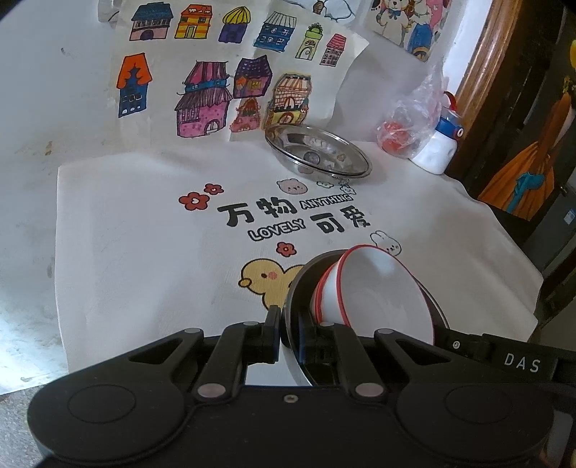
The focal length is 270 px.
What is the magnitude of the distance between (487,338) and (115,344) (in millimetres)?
262

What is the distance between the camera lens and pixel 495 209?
2.892 feet

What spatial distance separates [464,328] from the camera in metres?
0.24

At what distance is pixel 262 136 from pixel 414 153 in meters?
0.35

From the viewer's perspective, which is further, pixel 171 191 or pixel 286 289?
pixel 171 191

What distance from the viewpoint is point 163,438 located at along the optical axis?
0.04 meters

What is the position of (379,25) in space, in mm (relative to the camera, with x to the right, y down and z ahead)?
(160, -400, 340)

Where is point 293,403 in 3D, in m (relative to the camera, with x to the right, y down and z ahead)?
(0.001, 0.036, 0.056)

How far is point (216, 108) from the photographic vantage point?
0.33 m

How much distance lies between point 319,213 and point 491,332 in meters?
0.26

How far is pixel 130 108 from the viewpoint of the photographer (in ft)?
0.83

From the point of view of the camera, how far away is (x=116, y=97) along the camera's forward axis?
0.763ft

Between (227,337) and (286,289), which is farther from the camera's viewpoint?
(286,289)

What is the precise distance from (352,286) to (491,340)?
117 mm

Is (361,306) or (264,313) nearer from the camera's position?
(361,306)

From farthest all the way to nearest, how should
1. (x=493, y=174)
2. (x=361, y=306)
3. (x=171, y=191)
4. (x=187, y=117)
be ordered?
(x=493, y=174) > (x=187, y=117) > (x=171, y=191) > (x=361, y=306)

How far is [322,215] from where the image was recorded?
0.31m

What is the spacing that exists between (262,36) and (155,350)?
0.37m

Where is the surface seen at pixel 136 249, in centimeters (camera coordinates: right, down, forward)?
(-13.0, 0.2, 20.1)

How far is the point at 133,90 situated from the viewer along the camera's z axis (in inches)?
9.44

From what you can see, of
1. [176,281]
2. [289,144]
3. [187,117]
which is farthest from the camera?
[289,144]

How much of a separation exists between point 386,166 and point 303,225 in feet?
0.96

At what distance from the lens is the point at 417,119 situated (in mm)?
468
